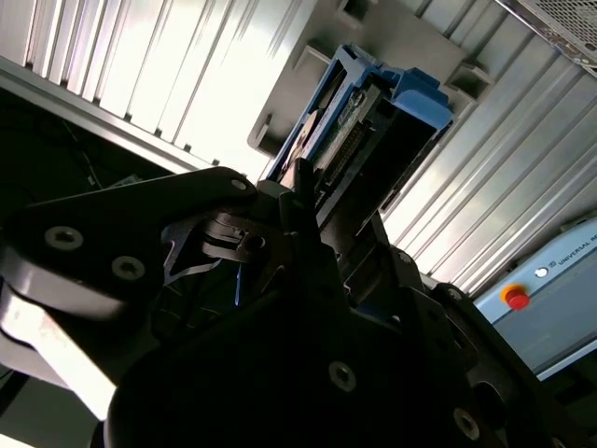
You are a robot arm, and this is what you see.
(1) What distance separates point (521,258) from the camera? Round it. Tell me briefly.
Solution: The estimated depth of point (521,258) from the camera is 0.54 metres.
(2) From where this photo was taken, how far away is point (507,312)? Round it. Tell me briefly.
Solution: The distance between the lens and point (507,312) is 0.55 metres.
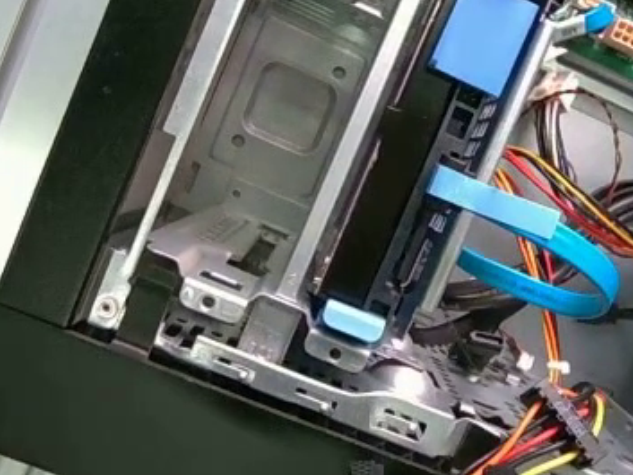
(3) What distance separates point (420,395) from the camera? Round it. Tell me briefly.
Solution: The estimated depth of point (420,395) from the camera is 0.19 metres.
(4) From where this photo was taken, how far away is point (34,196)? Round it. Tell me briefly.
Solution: The distance between the lens and point (34,196) is 0.17 metres.
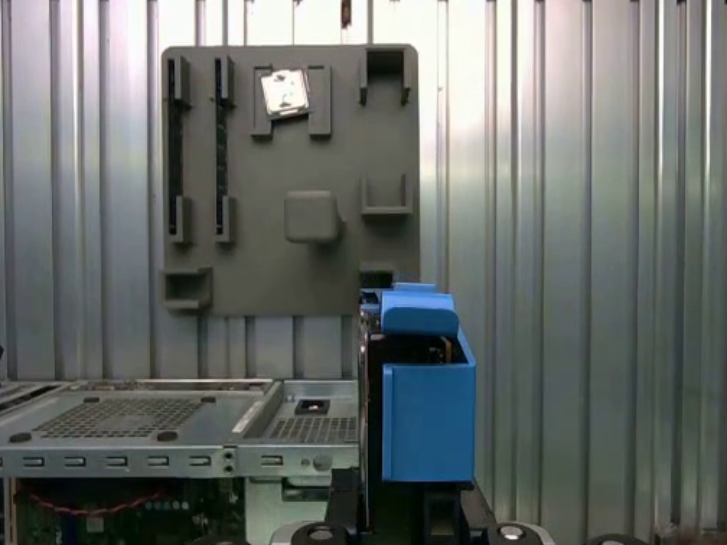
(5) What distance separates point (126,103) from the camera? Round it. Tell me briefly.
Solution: The estimated depth of point (126,103) from the camera is 0.47 metres.
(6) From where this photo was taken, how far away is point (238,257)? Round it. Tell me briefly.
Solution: The distance between the lens and point (238,257) is 0.46 metres.
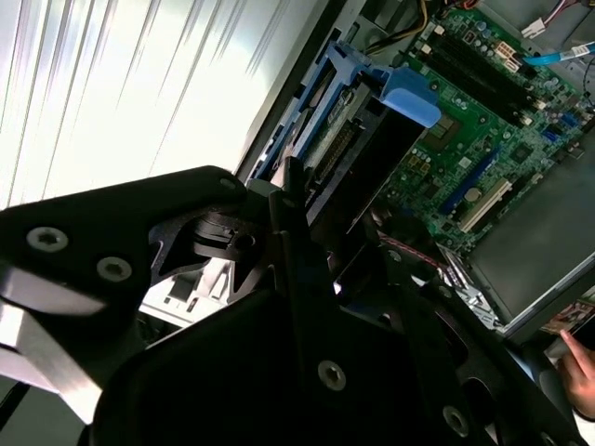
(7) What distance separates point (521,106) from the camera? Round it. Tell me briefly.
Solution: The estimated depth of point (521,106) from the camera is 0.42 metres.
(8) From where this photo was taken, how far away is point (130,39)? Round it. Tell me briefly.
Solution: The distance between the lens and point (130,39) is 0.40 metres.
